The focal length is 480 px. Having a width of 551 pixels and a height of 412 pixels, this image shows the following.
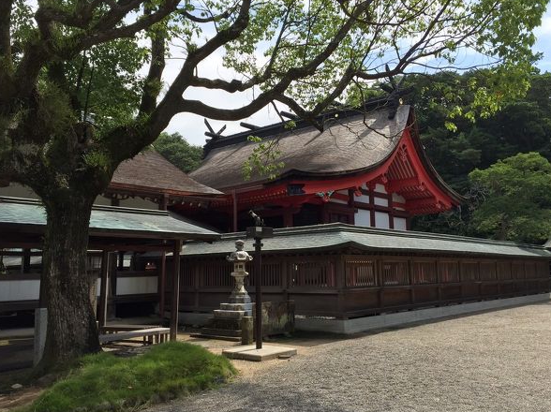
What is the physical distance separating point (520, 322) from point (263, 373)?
949 centimetres

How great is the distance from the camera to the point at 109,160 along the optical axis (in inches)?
305

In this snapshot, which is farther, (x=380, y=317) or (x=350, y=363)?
(x=380, y=317)

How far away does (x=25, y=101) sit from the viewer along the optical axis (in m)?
7.37

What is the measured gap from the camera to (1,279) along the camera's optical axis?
12944 mm

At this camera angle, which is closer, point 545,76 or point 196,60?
point 196,60

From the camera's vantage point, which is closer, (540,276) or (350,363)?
(350,363)

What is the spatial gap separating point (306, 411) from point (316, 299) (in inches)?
278

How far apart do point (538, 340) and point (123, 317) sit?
12386 mm

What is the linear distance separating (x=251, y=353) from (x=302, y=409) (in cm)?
333

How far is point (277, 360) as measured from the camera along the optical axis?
9005 mm

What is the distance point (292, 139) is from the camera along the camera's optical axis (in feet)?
76.9

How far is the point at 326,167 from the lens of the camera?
16967 mm

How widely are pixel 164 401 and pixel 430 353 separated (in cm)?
518

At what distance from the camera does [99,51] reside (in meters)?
9.39

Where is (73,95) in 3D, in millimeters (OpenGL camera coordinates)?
(-3638, 2002, -8639)

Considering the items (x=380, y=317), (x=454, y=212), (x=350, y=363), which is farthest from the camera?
(x=454, y=212)

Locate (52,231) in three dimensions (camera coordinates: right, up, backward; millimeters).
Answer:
(-3494, -402, -7535)

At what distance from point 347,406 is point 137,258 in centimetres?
1266

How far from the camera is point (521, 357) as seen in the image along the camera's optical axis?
28.2 feet

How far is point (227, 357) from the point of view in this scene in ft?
30.3

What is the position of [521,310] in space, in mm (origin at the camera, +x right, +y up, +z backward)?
(9155, -3888, -17665)

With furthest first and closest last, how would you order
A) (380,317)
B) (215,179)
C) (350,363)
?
(215,179) > (380,317) > (350,363)
